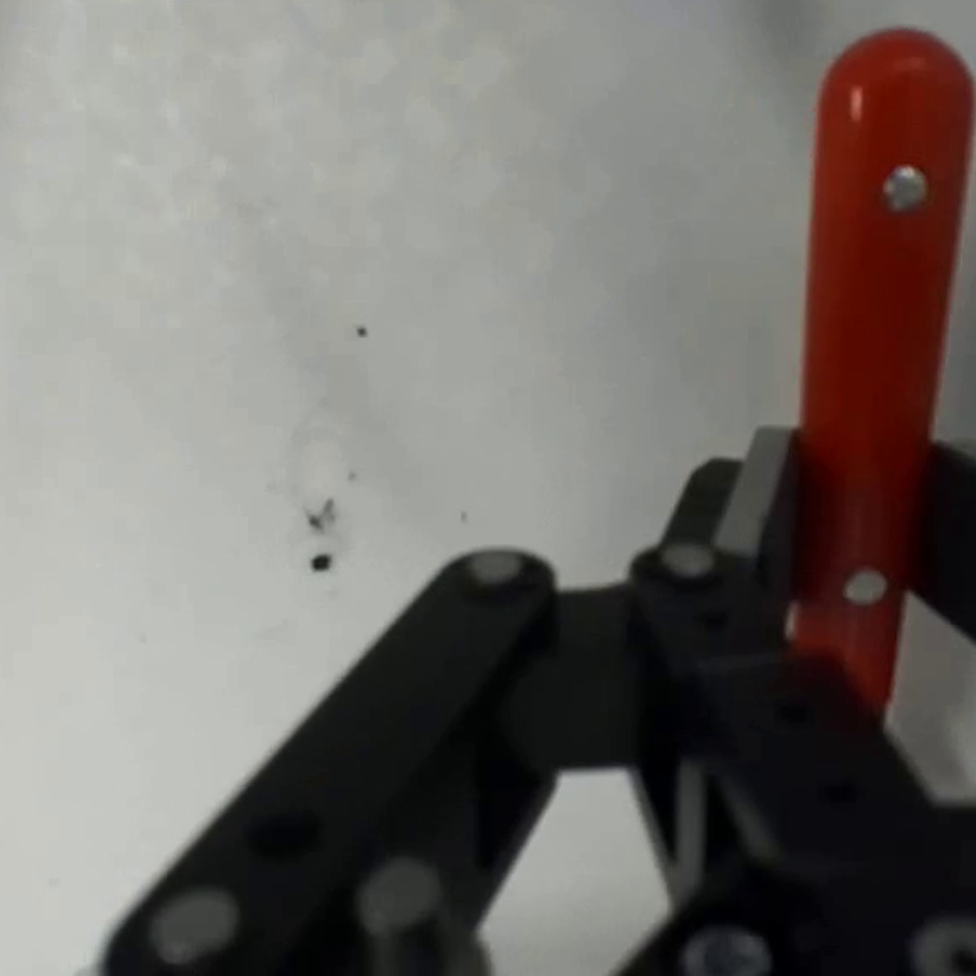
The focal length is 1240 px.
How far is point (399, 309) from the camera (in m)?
0.196
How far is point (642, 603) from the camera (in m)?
0.118
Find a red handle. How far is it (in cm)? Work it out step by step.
Pixel: (892, 137)
Endpoints: (807, 359), (939, 374)
Apparent size = sqrt((939 - 807)^2 + (374 - 359)^2) = 133 px
Physical size: about 1.6 cm
Distance from the camera = focal length * physical size / apparent size = 1240 * 1.6 / 133 = 14.9 cm
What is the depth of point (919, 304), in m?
0.147
